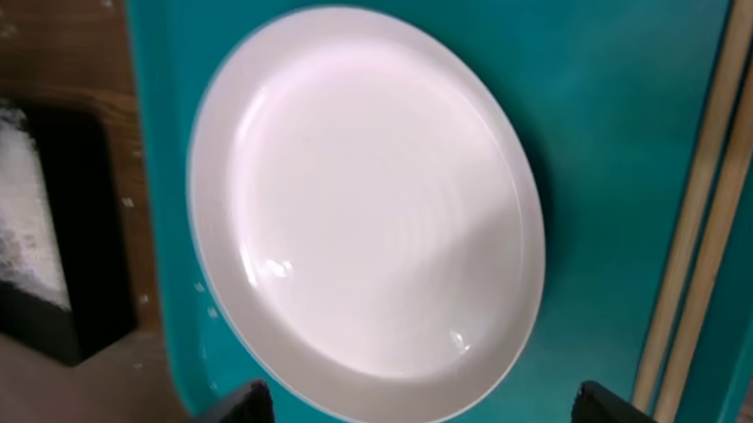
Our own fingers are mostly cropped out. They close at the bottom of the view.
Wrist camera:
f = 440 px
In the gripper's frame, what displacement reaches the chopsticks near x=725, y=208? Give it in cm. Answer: right 9.9 cm; up 2.2 cm; forward 6.3 cm
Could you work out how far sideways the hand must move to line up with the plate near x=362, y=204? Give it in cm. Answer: left 2.8 cm
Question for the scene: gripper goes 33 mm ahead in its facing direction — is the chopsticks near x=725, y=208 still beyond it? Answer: yes
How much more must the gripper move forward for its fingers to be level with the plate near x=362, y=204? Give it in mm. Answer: approximately 122 mm
